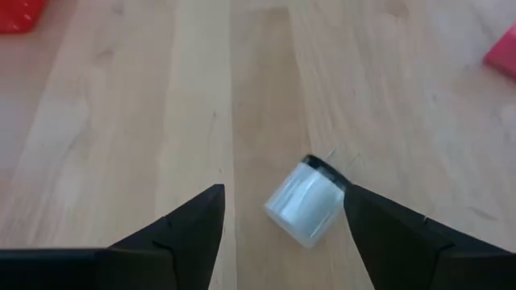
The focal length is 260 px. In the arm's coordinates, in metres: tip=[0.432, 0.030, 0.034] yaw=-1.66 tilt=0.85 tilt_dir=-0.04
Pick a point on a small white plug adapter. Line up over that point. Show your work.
Small white plug adapter: at (305, 204)
Where the gripper would land: (283, 201)
Error right in the picture ≈ 0.009 m
Error up in the picture ≈ -0.002 m
Picture right, in the arm's axes = (cos(yaw), sin(yaw)) = (cos(-1.66), sin(-1.66)) = (-0.089, -0.996)
Picture up, in the arm's axes = (-sin(yaw), cos(yaw)) = (0.996, -0.089)
Move = error right × picture right + error up × picture up = 0.009 × (-0.089, -0.996) + (-0.002) × (0.996, -0.089) = (-0.003, -0.009) m
Goal = tip + move = (0.432, 0.030) + (-0.003, -0.009) = (0.429, 0.021) m
Length of the move = √((-0.003)² + (-0.009)²) = 0.009 m
Lined up already (within 0.02 m)? 0.009 < 0.02, so yes
